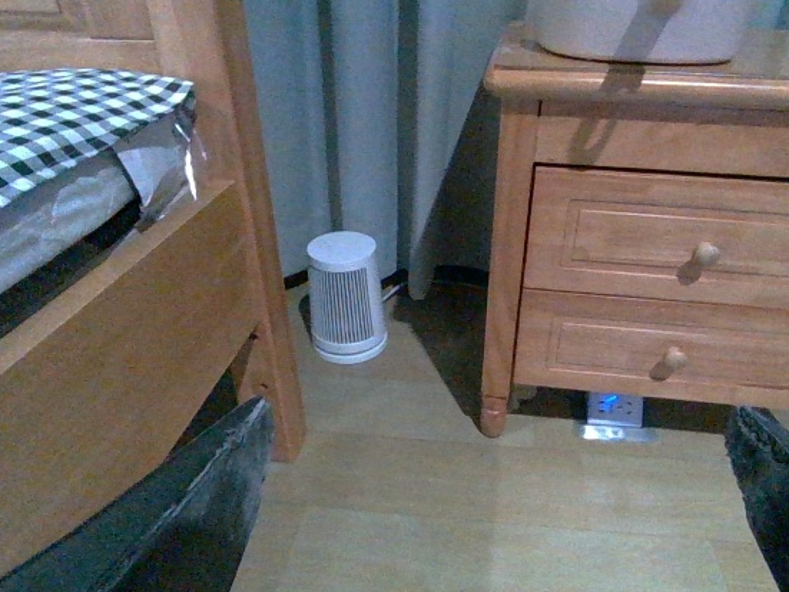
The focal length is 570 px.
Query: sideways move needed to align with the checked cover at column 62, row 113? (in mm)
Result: left: 267 mm
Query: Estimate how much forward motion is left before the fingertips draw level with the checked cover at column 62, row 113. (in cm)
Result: around 31.4 cm
